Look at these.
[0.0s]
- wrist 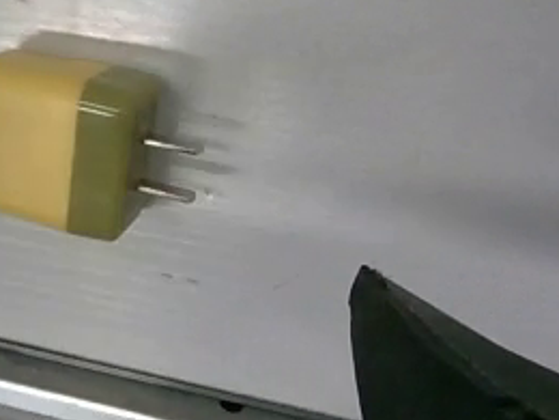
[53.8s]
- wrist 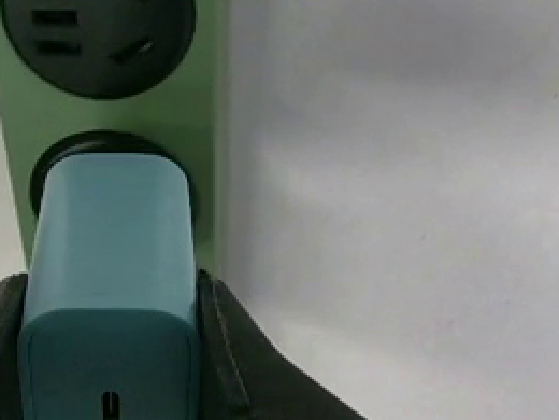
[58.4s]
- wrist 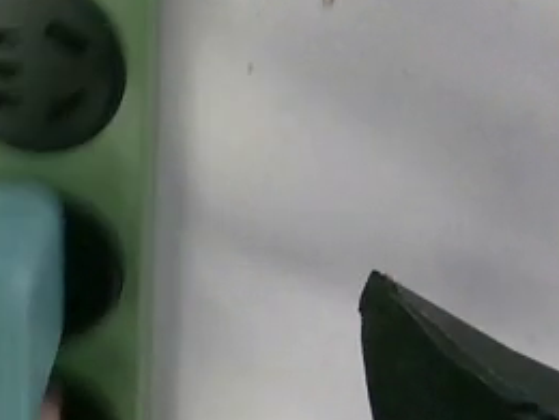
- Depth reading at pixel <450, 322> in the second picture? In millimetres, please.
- 244 millimeters
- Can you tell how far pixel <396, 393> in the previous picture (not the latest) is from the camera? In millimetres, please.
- 263 millimeters
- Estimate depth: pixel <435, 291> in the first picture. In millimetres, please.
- 229 millimeters
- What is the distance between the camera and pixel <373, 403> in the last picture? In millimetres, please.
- 145 millimeters
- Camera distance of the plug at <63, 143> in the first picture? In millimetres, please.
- 201 millimeters
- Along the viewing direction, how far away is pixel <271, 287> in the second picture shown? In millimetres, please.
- 237 millimeters
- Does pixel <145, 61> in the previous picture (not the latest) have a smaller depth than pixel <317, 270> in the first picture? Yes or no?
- yes
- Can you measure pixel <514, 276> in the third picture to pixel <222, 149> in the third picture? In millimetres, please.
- 79 millimeters
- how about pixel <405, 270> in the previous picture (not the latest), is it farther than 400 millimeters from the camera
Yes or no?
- no
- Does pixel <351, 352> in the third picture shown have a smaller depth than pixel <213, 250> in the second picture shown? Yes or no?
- no
